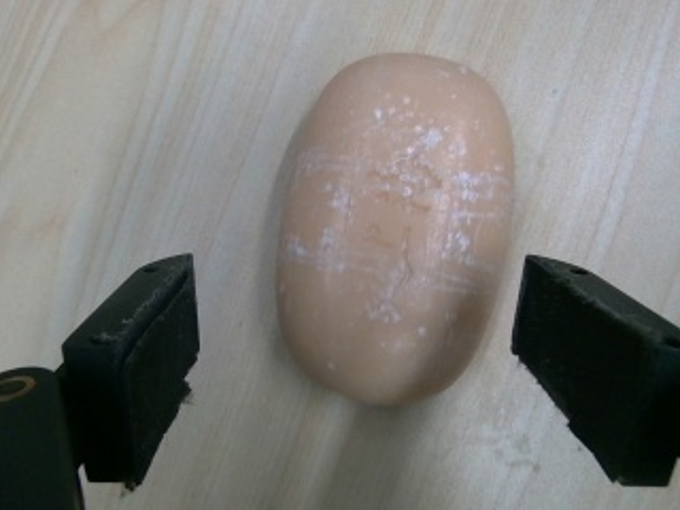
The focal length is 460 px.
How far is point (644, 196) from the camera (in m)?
0.130
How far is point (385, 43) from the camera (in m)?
0.140
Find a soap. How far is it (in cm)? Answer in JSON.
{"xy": [394, 224], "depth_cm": 11.0}
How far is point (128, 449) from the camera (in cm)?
6.8
